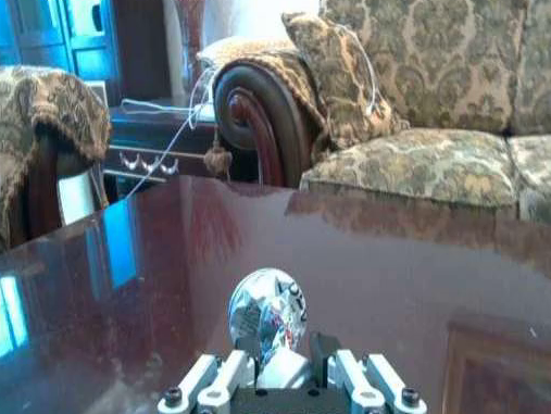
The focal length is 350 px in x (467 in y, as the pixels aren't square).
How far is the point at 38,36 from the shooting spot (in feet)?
7.601

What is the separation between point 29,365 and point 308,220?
0.337 meters

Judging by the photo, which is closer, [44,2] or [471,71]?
[471,71]

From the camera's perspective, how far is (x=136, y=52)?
83.12 inches

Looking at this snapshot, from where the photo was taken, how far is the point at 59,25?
7.134 ft

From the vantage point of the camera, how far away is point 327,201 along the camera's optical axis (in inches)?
21.61

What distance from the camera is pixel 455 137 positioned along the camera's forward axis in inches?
44.81

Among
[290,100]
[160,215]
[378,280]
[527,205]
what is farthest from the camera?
[290,100]

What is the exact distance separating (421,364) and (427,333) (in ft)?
0.118

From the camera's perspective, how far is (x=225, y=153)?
117.3 centimetres

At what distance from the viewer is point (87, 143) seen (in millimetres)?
910

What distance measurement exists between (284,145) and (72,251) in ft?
2.291

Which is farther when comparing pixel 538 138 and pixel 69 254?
pixel 538 138

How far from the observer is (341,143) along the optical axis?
3.496ft

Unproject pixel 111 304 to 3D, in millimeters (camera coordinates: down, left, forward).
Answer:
(68, 153, 320)

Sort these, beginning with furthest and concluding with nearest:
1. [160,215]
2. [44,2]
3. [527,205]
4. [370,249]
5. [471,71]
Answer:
[44,2]
[471,71]
[527,205]
[160,215]
[370,249]

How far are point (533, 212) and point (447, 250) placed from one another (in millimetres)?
495

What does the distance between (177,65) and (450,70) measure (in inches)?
65.41

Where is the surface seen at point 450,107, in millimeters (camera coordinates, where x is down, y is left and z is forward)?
(-264, -618, 1294)

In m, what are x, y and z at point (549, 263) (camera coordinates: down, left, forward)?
(0.044, -0.279, 0.369)

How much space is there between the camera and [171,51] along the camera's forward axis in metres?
2.329

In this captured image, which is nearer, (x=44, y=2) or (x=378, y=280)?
(x=378, y=280)

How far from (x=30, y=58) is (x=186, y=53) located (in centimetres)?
124.6
